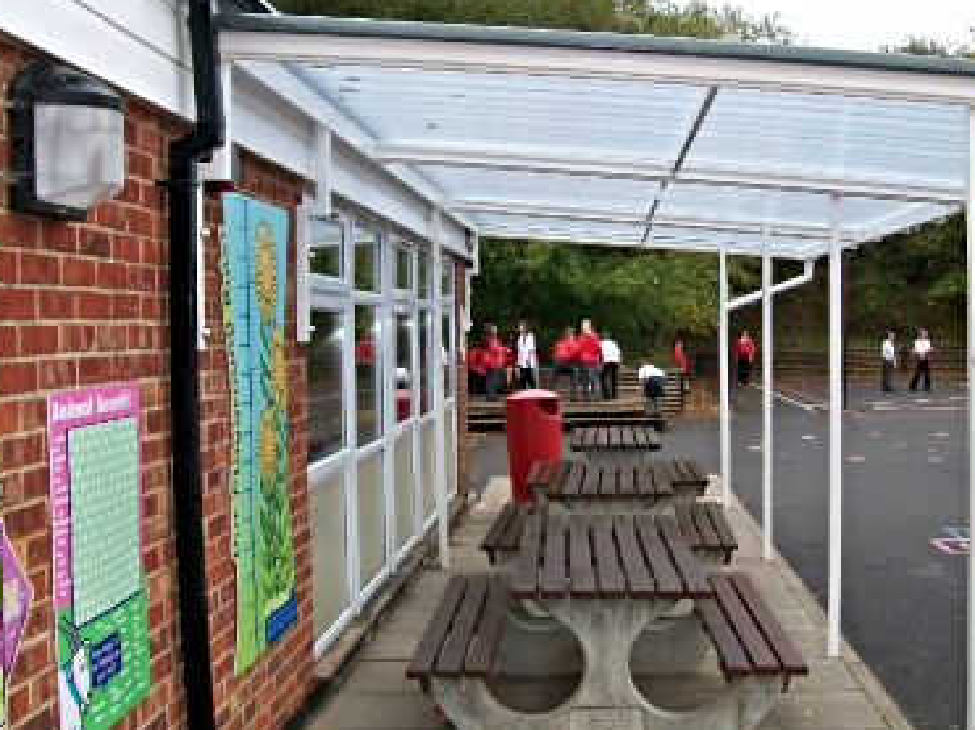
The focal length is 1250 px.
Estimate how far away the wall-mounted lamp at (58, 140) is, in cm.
276.6
